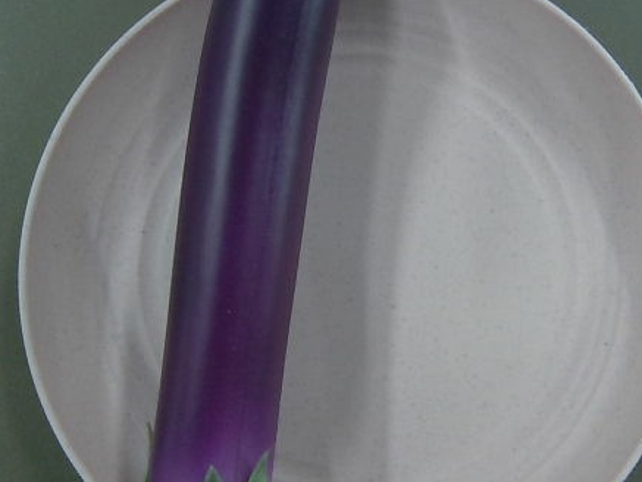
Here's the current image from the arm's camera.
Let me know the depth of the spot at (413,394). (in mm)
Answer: about 251 millimeters
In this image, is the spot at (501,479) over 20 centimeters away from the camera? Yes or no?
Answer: yes
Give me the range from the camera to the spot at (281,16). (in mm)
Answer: about 207 millimeters
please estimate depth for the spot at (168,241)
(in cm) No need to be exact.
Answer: about 26 centimeters
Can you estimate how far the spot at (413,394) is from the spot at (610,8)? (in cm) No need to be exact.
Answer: about 17 centimeters
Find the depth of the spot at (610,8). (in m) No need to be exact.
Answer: about 0.26 meters
